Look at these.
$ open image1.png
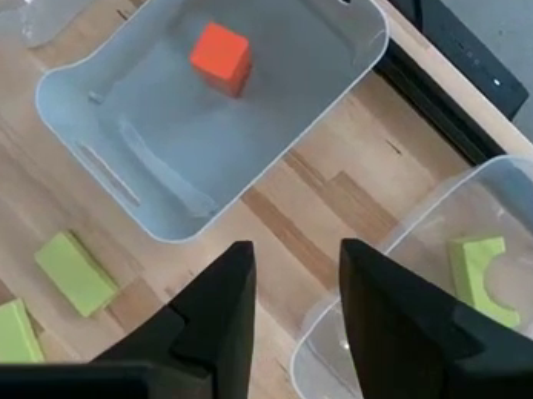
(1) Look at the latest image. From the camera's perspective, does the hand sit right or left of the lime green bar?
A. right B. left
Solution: B.
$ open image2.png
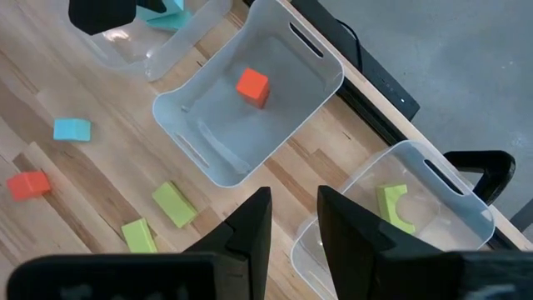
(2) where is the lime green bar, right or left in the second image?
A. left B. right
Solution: B.
